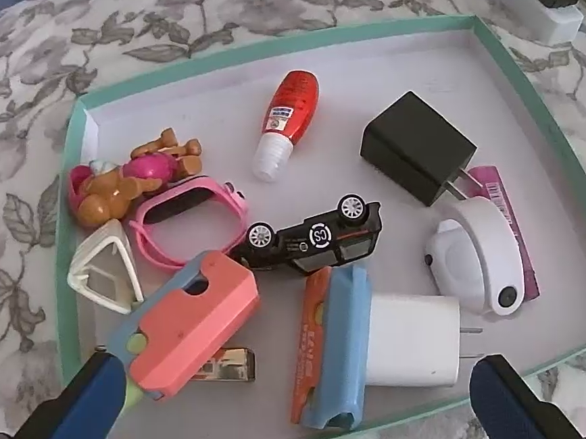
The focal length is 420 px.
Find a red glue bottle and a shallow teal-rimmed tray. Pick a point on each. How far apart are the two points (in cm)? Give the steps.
Red glue bottle: at (289, 116), depth ≈ 23.0 cm
Shallow teal-rimmed tray: at (517, 80), depth ≈ 23.1 cm
Offset across the image ≈ 15.3 cm
Depth offset = 23.1 − 23.0 = 0.1 cm
Straight-line distance = √(offset across the image² + depth offset²) = √(15.3² + 0.1²) = 15.3 cm
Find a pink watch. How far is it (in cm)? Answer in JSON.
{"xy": [185, 224], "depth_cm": 22.7}
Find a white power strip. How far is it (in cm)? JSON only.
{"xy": [550, 21], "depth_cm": 26.3}
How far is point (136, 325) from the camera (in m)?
0.167
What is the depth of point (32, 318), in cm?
21.5
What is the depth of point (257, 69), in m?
0.264
